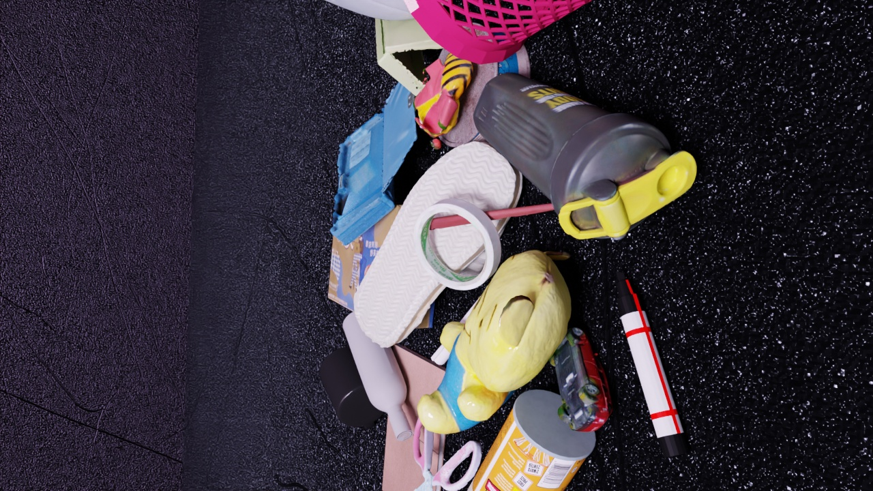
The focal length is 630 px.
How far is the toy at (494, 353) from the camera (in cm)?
57.7
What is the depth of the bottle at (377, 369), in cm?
83.1
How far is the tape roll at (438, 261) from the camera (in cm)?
62.3
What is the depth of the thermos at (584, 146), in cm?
52.7
